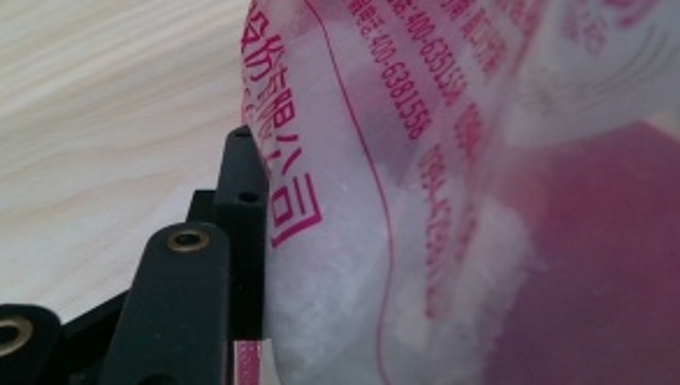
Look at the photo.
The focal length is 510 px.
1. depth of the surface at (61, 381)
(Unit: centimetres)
Maybe 5.8 centimetres.
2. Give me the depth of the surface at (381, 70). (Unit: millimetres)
It's 89 millimetres away.
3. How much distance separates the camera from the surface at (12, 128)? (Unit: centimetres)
15.0 centimetres or so.
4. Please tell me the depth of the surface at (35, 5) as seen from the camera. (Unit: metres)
Estimated at 0.183 metres.
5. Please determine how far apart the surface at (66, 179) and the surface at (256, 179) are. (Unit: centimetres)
Close to 8.4 centimetres.
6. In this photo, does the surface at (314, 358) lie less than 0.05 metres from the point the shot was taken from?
No.
